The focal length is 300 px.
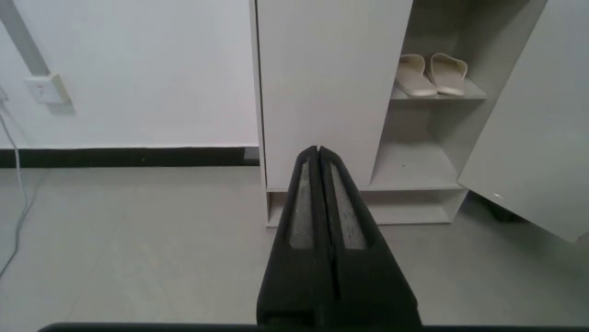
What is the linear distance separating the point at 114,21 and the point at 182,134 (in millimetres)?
289

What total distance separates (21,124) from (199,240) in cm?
56.2

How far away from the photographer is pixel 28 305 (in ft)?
1.921

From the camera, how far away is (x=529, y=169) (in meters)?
0.530

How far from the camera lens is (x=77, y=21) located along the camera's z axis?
2.042 ft

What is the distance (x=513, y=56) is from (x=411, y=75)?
0.165 metres

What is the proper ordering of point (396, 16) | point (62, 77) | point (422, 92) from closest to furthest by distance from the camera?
point (396, 16), point (422, 92), point (62, 77)

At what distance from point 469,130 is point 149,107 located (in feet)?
2.419

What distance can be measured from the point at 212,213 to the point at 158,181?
0.650ft

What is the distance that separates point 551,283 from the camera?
2.063 feet

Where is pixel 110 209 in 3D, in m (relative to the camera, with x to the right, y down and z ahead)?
(-0.456, 0.098, 0.752)

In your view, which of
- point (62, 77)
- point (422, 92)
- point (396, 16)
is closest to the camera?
point (396, 16)

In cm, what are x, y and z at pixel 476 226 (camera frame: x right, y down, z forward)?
(44.6, 13.6, 73.2)

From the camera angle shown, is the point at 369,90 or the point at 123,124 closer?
the point at 369,90

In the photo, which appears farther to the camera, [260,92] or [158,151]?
[158,151]

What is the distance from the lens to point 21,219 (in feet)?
2.402

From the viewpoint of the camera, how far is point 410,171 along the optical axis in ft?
2.242

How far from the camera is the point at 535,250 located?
2.253 feet

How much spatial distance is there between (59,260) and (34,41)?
0.473 metres

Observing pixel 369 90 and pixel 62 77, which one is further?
pixel 62 77

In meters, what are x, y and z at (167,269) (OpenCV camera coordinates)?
(-0.267, 0.209, 0.637)

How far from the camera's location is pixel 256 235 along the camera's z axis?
0.700 meters

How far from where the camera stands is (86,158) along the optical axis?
32.66 inches
